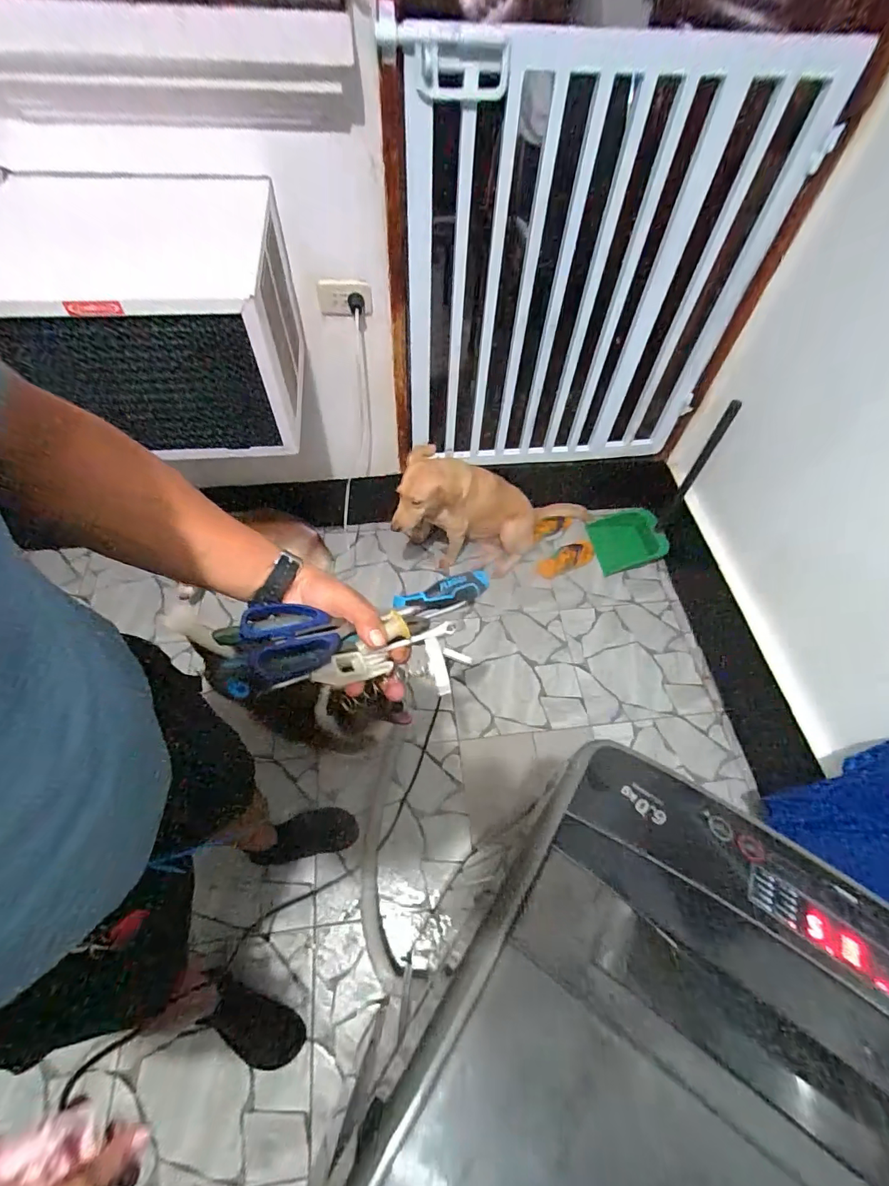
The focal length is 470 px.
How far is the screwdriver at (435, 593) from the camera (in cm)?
51.5
